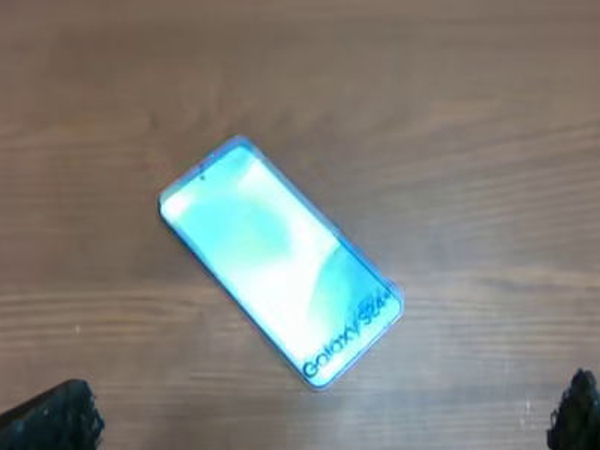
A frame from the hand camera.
<question>is the spot at pixel <65, 393> further away than 14 cm from cam
(Y/N)</question>
<answer>N</answer>
<question>Give me the depth of the spot at pixel <11, 118>. Report lengths in cm.</question>
<answer>35.8 cm</answer>
<question>Camera-to-spot at pixel <503, 150> range (cm)?</question>
<answer>33.5 cm</answer>
<question>what depth is the spot at pixel <361, 393> at
Report lengths in cm.</question>
<answer>28.1 cm</answer>
<question>Tell me how far into the scene the spot at pixel <539, 118> sits, measured from the camera. Report lengths in cm.</question>
<answer>34.3 cm</answer>
